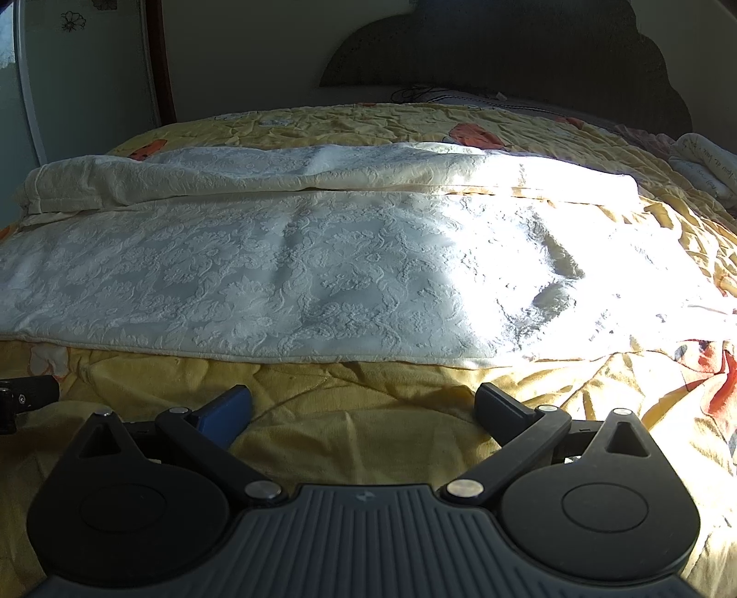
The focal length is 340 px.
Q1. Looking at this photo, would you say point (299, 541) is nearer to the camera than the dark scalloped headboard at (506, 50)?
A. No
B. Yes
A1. B.

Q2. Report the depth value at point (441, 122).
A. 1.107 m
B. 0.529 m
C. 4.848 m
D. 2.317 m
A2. B.

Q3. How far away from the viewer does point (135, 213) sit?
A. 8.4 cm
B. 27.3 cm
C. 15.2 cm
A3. B.

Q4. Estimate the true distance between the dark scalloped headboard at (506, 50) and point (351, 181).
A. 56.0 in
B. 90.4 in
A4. A.

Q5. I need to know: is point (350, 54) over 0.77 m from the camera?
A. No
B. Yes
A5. B.

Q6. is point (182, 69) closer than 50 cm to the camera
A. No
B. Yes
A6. A.

